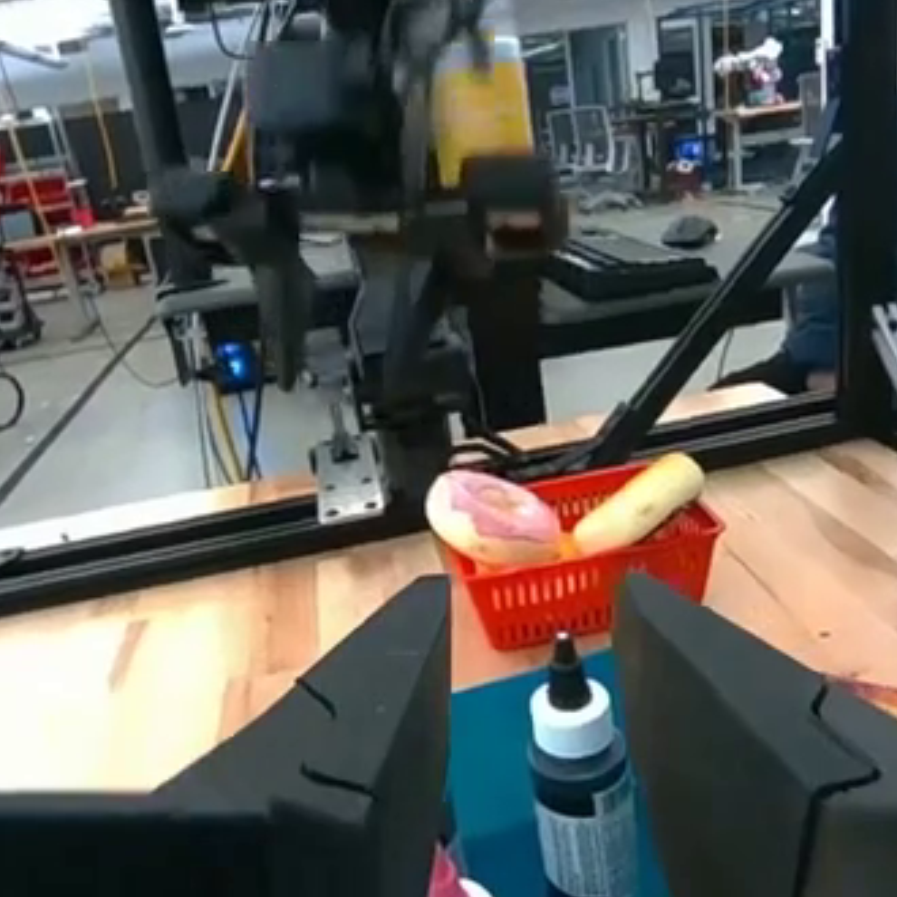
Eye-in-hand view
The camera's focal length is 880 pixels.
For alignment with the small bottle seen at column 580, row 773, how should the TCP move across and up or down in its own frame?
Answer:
The sideways and vertical offset from the gripper's axis to the small bottle seen at column 580, row 773 is 30 millimetres to the right and 145 millimetres down.
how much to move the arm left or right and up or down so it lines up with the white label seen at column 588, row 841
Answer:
Approximately 33 millimetres to the right and 172 millimetres down.
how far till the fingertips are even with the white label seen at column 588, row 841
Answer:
140 millimetres.
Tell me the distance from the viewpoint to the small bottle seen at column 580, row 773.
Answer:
Somewhere near 292 millimetres.
